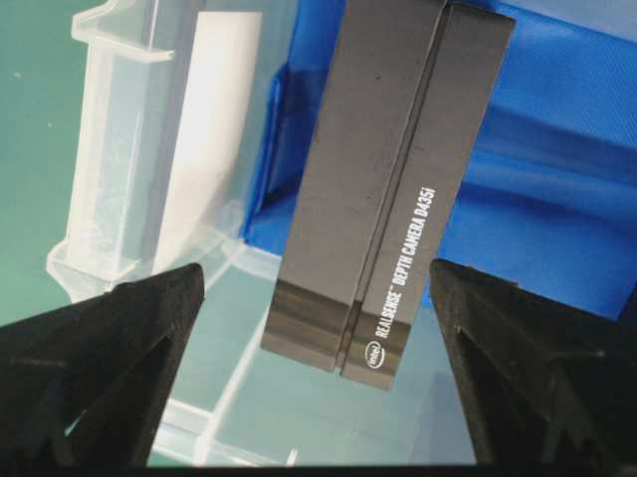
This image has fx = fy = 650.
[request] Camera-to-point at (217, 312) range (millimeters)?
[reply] About 327 millimeters
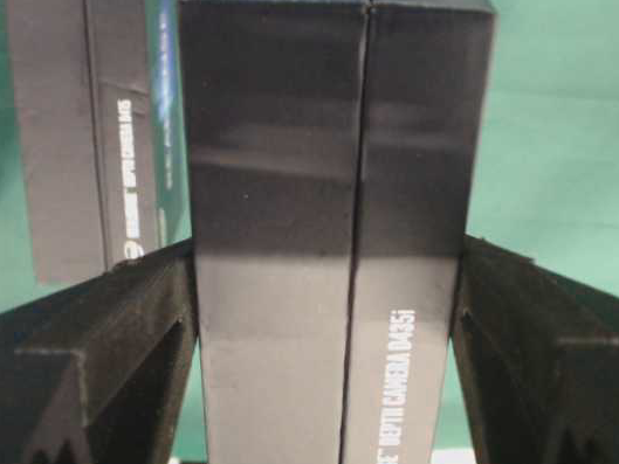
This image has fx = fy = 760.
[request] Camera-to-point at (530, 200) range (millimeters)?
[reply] About 422 millimeters
